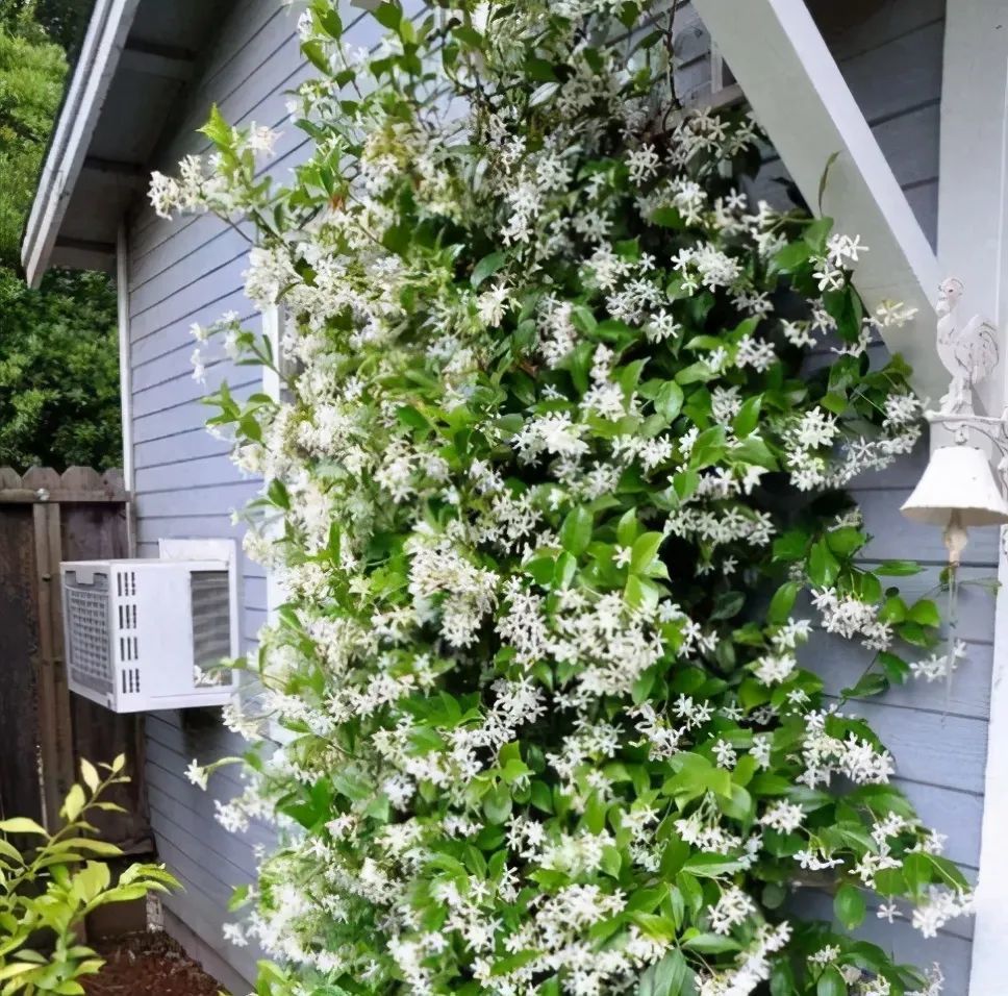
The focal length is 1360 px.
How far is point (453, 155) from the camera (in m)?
2.006
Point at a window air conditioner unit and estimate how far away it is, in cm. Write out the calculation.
Position in the image: (150, 630)
Opposite edges: (65, 645), (235, 618)
Size in pixels = sqrt((235 - 65)^2 + (645 - 618)^2) = 172 px
Real size ≈ 41.9 cm
Depth = focal length * real size / size in pixels = 1360 * 41.9 / 172 = 331.3 cm
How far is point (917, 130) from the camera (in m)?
1.869
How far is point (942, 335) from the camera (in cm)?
174.7
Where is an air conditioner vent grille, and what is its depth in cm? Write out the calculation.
Position in the image: (89, 632)
Opposite edges: (75, 573), (96, 691)
Size in pixels = sqrt((96 - 75)^2 + (691 - 573)^2) = 120 px
Real size ≈ 30.5 cm
Depth = focal length * real size / size in pixels = 1360 * 30.5 / 120 = 345.7 cm
